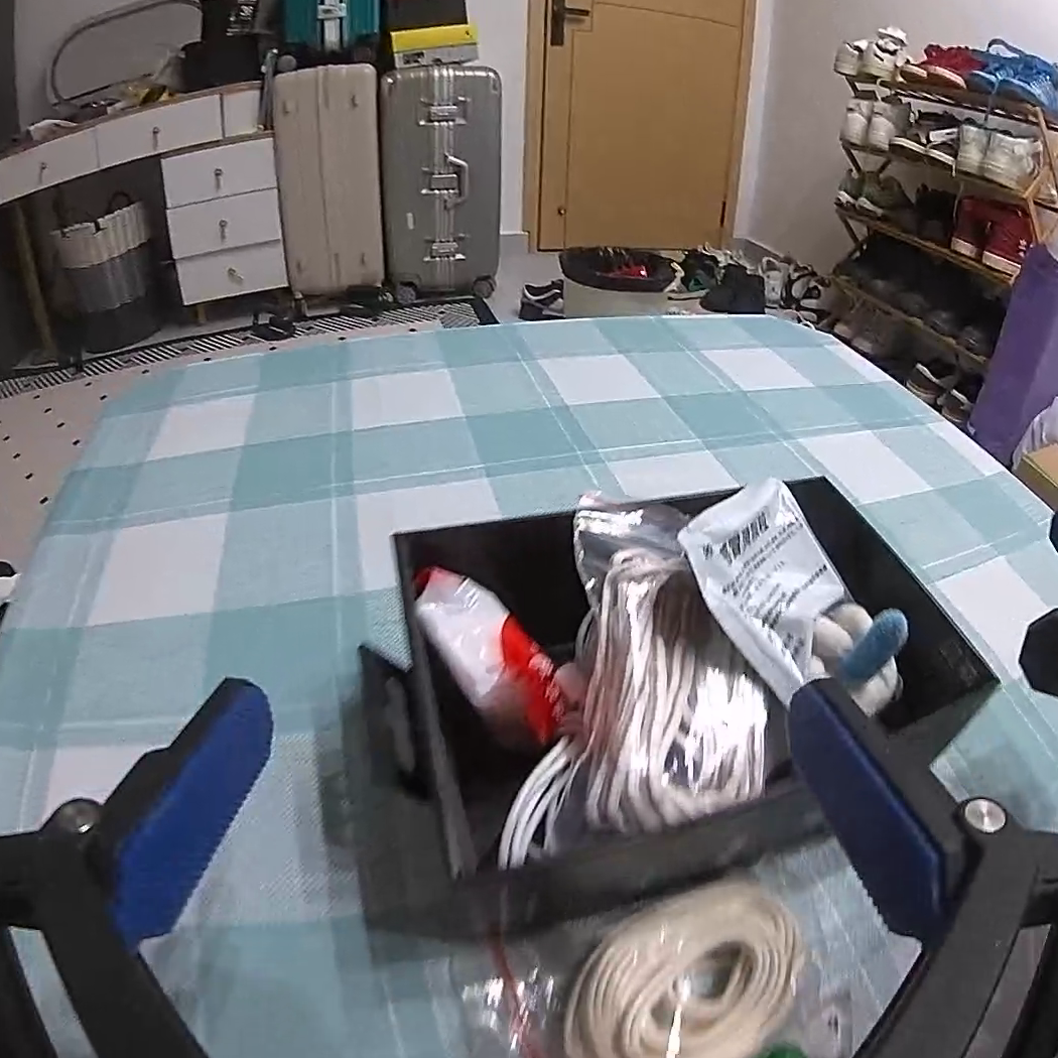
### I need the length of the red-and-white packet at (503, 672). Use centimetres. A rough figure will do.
Approx. 7 centimetres

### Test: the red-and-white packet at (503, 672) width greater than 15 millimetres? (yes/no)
Yes

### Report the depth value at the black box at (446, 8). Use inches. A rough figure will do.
Approx. 54 inches

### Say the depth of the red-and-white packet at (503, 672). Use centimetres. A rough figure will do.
Approx. 18 centimetres

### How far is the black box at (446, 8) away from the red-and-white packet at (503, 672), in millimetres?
Approx. 1933 millimetres

